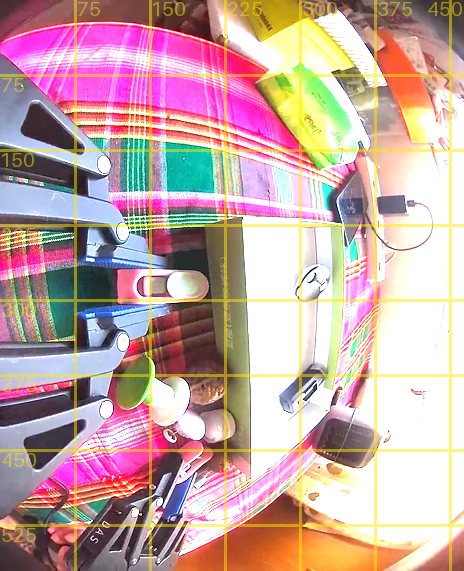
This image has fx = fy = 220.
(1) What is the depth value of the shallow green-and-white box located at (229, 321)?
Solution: 13.7 cm from the camera.
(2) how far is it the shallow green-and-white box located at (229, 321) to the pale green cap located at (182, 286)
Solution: roughly 3.9 cm
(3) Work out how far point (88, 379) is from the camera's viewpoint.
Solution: The camera is 6.4 cm from point (88, 379).
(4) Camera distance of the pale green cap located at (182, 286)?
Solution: It's 11.7 cm away.
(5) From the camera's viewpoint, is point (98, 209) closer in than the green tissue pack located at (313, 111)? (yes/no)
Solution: yes
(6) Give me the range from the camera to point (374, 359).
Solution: Somewhere near 50.5 cm.
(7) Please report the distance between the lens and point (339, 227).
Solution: It's about 19.8 cm away.
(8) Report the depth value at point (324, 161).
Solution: Roughly 20.2 cm.
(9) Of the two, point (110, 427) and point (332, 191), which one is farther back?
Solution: Point (332, 191) is further away.
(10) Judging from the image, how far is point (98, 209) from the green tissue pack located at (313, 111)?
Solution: 23.2 cm
